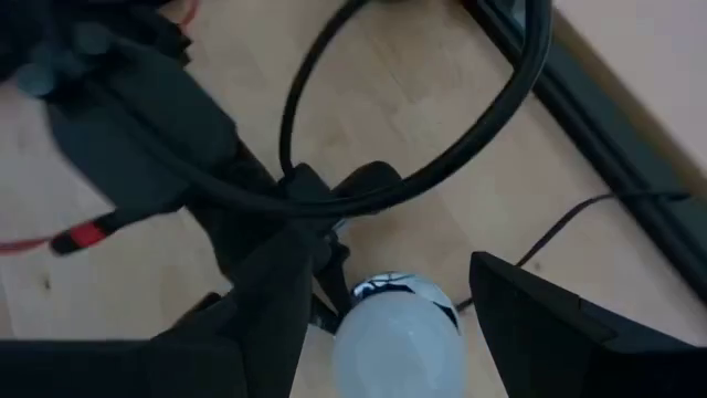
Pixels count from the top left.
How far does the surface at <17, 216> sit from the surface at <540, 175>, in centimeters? I'd say 49.1 cm.
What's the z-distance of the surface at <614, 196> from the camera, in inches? Depth: 11.7 in.
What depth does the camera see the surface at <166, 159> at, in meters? That's 0.137 m.
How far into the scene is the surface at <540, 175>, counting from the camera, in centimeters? The camera is 31.0 cm from the surface at <540, 175>.
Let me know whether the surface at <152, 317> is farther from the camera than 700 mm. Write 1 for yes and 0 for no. 0
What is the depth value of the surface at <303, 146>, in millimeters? That's 337 mm.
